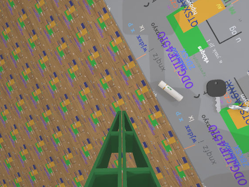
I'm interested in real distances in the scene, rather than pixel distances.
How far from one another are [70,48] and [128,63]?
0.478 metres

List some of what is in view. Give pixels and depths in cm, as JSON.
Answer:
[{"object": "key", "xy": [216, 91], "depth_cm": 22.8}, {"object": "battery", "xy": [170, 91], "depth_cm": 23.7}]

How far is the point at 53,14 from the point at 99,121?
35.73 inches

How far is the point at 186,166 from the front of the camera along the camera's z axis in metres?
1.007

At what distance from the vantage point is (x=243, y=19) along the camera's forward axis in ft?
0.703

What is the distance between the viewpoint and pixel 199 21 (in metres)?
0.227

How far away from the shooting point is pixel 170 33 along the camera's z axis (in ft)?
0.784

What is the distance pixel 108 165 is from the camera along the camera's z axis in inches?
44.82

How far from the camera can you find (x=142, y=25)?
0.813 feet

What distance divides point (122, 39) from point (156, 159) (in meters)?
0.884

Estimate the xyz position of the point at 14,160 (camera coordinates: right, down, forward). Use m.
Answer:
(-0.999, 0.608, 1.348)

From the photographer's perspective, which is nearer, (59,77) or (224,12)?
(224,12)

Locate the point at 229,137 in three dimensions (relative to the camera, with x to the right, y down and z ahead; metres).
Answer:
(0.166, 0.069, 0.233)

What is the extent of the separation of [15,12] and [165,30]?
1.494 metres

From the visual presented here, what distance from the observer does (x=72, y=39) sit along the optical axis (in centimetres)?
111.4

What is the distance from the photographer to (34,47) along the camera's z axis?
47.15 inches
